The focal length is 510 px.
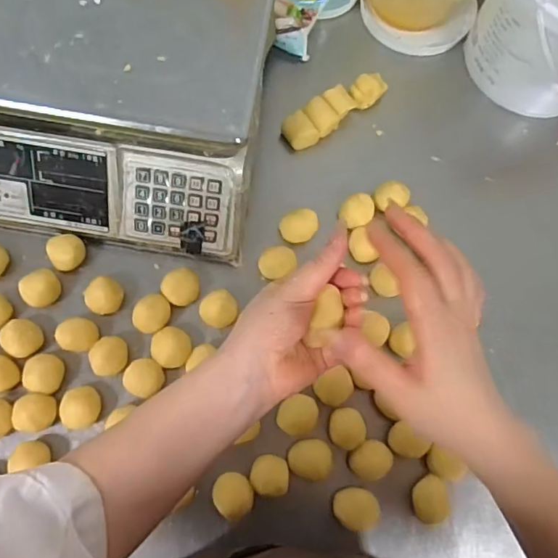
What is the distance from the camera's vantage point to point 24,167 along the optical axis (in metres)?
0.55

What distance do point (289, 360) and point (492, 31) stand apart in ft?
1.72

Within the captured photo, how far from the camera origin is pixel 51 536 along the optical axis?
0.974 ft

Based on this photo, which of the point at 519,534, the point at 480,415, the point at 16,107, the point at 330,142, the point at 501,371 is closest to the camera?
the point at 480,415

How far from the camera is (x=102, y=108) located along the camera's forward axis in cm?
52.5

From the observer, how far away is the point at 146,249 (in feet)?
1.97

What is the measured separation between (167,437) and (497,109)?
653 millimetres

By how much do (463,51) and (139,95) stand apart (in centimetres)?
47.5

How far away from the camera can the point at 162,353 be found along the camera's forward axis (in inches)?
22.07

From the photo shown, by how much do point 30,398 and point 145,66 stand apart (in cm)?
37.7

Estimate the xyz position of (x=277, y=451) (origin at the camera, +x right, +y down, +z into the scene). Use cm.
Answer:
(-0.2, 18.7, 55.7)

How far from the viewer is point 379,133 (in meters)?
0.68

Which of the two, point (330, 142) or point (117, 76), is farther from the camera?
point (330, 142)

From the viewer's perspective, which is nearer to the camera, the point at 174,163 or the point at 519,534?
the point at 519,534

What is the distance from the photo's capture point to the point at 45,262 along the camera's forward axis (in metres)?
0.60

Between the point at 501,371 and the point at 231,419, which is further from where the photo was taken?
the point at 501,371

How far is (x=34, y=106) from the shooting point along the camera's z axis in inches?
20.59

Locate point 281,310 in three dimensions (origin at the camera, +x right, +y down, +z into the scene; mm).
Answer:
(1, 22, 356)

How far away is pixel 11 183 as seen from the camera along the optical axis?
0.57 metres

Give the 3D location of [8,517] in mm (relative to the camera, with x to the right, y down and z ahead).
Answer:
(-160, 141, 298)

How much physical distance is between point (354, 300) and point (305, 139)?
349 millimetres

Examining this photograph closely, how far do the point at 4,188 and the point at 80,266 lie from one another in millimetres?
122

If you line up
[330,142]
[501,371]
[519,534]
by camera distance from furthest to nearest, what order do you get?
[330,142] > [501,371] > [519,534]
